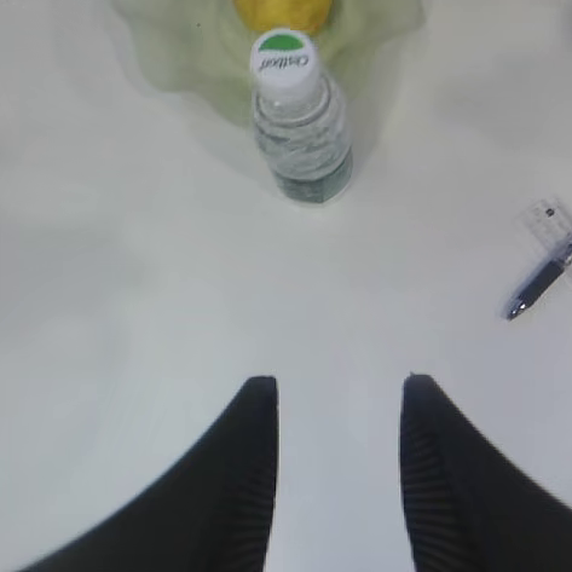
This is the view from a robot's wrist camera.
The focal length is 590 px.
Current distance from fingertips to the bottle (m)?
0.227 m
